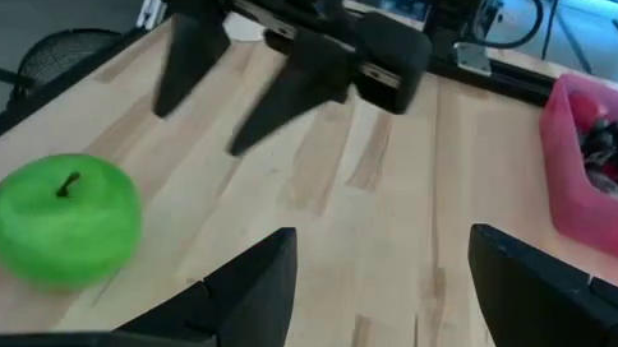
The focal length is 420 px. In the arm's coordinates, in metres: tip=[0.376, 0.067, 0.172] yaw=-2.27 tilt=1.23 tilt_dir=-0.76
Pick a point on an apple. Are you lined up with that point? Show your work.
Apple: at (64, 207)
Where the gripper would land if lowered straight down: below the picture
Gap right in the picture ≈ -0.155 m
Gap up in the picture ≈ 0.093 m
Picture right, in the arm's axes = (cos(yaw), sin(yaw)) = (cos(-2.27), sin(-2.27)) = (-0.644, -0.765)
Picture up, in the arm's axes = (-sin(yaw), cos(yaw)) = (0.765, -0.644)
Move = gap right * picture right + gap up * picture up = -0.155 * (-0.644, -0.765) + 0.093 * (0.765, -0.644) = (0.171, 0.059) m
Goal = tip + move = (0.376, 0.067) + (0.171, 0.059) = (0.547, 0.126) m
Distance to move = sqrt(0.171^2 + 0.059^2) = 0.181 m
Lined up (within 0.02 m)? 0.181 >= 0.02, so no
